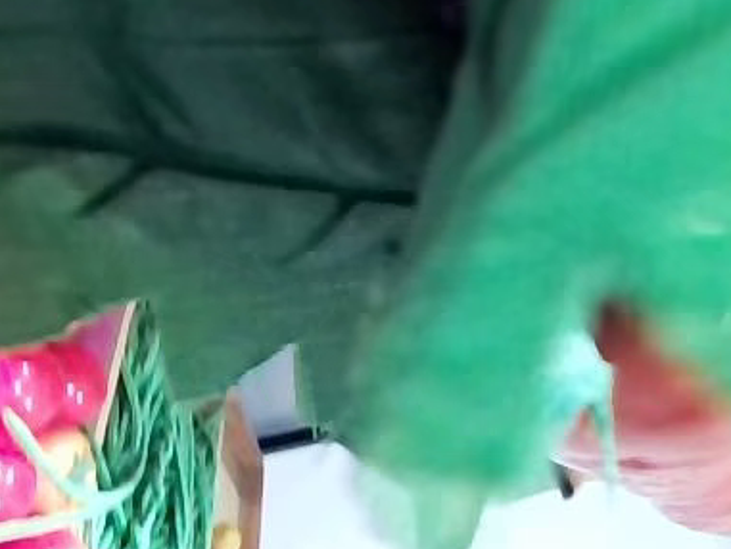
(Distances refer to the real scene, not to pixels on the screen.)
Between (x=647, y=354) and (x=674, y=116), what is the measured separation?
0.028m

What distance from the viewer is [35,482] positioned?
370 mm

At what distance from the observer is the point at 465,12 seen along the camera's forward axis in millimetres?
76

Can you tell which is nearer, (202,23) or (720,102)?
(720,102)

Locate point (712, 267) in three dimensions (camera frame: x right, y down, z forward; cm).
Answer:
(3.0, -0.1, 4.6)

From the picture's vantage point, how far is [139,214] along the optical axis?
0.103 m

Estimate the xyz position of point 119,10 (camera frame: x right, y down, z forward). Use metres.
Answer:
(-0.036, -0.039, 0.095)

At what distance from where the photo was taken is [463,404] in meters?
0.069

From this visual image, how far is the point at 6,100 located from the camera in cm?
10.4

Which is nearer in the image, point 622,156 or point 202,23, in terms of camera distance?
point 622,156

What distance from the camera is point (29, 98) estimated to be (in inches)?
4.05

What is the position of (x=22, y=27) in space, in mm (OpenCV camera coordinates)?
(-53, -39, 103)

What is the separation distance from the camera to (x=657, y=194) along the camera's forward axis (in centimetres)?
4.8

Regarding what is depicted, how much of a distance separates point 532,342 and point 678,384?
0.093 feet

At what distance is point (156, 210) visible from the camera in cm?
10.2

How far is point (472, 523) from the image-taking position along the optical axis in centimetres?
7.1

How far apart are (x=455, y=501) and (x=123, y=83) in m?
0.079
